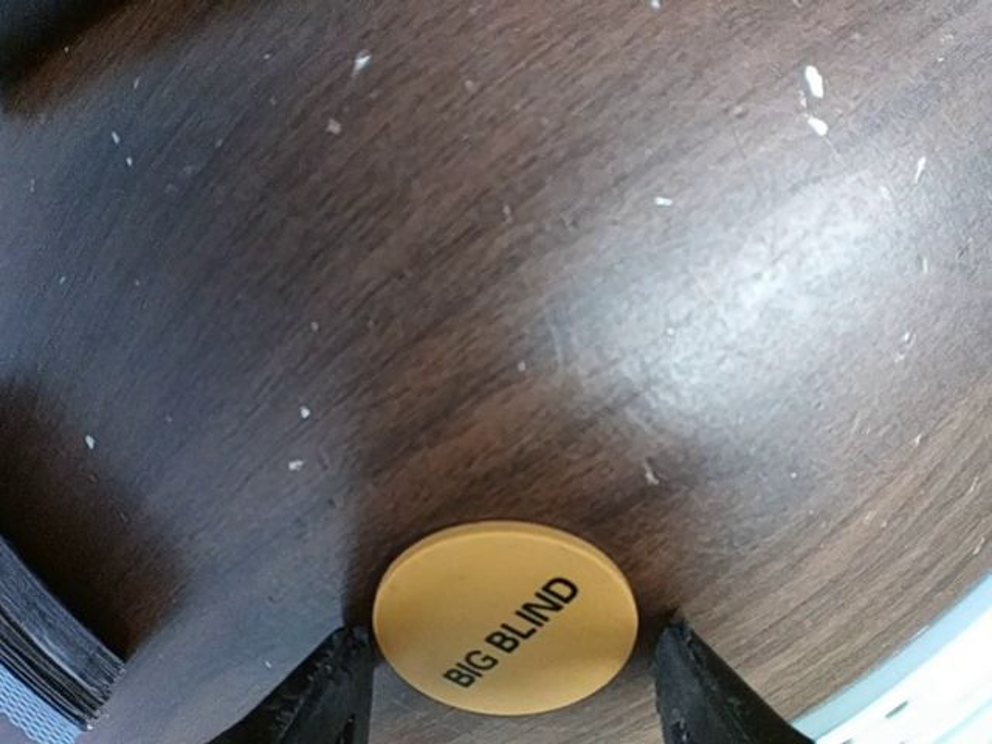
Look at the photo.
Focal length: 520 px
The lateral and vertical move bringing the gripper in line with the orange button is 2 millimeters to the left and 14 millimeters up.
